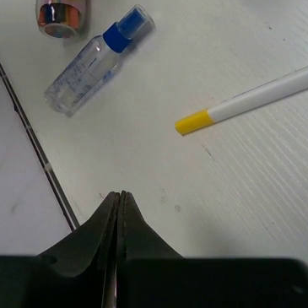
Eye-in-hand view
### Tell me how far it is between the spot at pixel column 247, row 7 and the spot at pixel column 295, row 243.
Options: 0.094 metres | 0.169 metres
0.169 metres

### How distant is the spot at pixel column 206, row 215 from the yellow-tipped pen seen at column 265, row 95?
Options: 0.056 metres | 0.098 metres | 0.018 metres | 0.031 metres
0.098 metres

### Calculate the distance from the spot at pixel column 300, row 213 to the spot at pixel column 9, row 143.
Options: 1.491 metres | 0.350 metres | 0.170 metres | 0.723 metres
0.350 metres

